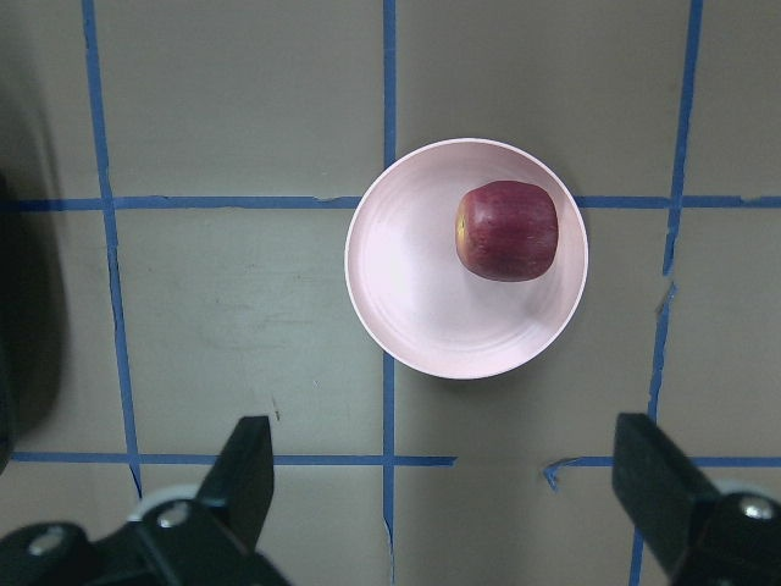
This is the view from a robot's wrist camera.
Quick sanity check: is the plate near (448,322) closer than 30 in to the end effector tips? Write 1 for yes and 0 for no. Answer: 1
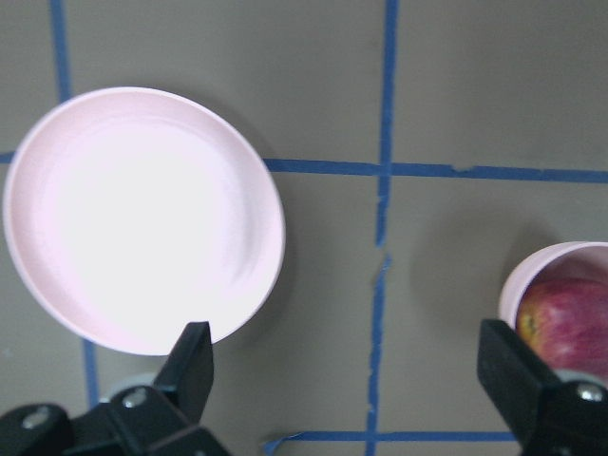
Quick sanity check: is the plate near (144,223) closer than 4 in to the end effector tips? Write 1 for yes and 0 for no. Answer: 0
